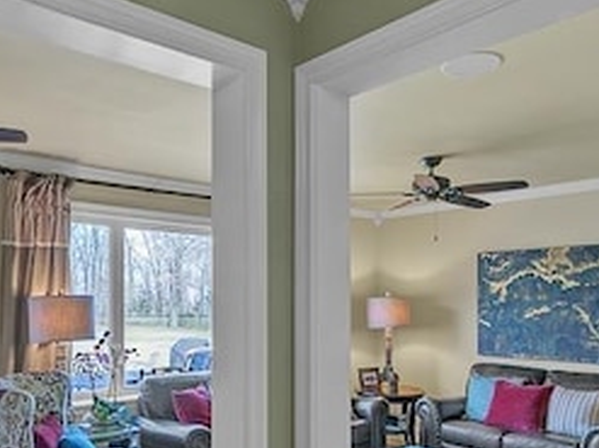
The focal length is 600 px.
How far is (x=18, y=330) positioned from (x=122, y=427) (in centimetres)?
102

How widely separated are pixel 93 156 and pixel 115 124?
84cm

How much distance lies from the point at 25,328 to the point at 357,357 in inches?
153

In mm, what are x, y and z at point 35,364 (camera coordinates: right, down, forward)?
(-1928, 1035, 4056)

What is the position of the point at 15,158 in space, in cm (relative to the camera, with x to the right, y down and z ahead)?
(-206, -44, 421)

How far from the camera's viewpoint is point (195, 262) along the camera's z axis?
546 cm

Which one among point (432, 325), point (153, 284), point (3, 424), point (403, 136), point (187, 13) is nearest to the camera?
point (187, 13)

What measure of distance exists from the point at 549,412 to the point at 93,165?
424 cm

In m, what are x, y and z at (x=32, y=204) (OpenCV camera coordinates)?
(-1.95, -0.11, 4.20)

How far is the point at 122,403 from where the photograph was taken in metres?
4.76

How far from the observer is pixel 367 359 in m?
6.86

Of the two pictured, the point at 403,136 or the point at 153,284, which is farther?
the point at 153,284

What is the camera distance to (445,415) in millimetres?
5458

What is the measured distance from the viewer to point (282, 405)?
200cm

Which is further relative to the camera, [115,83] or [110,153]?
[110,153]

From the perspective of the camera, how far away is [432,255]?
660 centimetres

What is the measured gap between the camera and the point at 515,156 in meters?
4.60

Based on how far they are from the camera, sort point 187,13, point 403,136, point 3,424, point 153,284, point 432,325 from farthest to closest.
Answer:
point 432,325 → point 153,284 → point 403,136 → point 3,424 → point 187,13

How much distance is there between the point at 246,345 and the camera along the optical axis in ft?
6.29

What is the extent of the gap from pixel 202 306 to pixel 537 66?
358 centimetres

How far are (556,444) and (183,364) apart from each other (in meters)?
3.17

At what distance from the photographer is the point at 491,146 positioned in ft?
14.1

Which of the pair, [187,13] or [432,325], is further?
[432,325]
